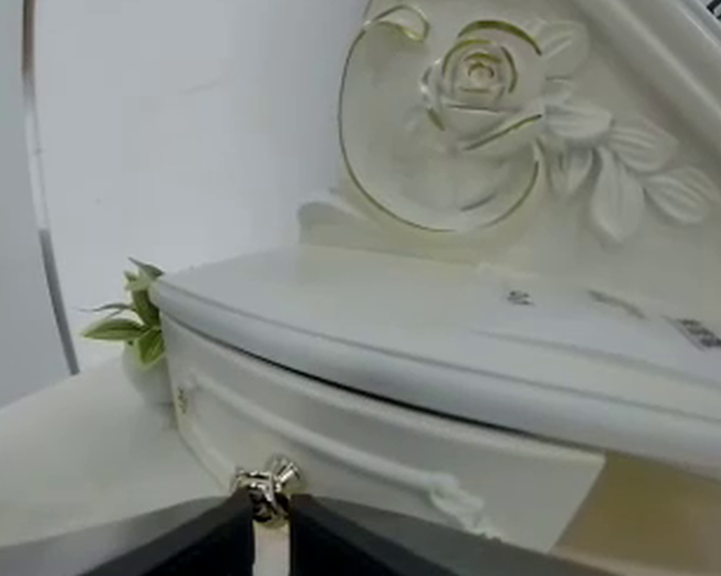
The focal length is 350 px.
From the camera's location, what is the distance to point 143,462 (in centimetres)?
15.0

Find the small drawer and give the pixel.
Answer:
[396, 455]

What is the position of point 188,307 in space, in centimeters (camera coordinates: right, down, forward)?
(-6.3, 0.7, 12.0)

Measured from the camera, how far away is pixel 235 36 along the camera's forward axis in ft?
1.005

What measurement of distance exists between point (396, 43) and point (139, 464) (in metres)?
0.270

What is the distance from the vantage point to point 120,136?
43.6cm

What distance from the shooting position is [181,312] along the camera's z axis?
12.2 cm

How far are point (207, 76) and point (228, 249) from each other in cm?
19.6

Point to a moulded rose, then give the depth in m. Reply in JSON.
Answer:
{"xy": [490, 71], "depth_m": 0.159}

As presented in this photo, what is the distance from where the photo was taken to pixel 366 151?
206mm

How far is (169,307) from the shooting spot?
0.128 meters

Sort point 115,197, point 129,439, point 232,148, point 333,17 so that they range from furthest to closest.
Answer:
point 115,197 → point 232,148 → point 333,17 → point 129,439

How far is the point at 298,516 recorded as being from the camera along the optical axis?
0.087 m

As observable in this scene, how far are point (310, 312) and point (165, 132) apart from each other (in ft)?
1.352

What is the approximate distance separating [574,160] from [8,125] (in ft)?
3.393

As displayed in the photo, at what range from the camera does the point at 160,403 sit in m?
0.192

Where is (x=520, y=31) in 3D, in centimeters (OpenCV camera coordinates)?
(8.3, -12.4, 15.6)

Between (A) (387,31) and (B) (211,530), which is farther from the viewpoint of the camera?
(A) (387,31)

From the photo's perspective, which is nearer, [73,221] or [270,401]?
[270,401]
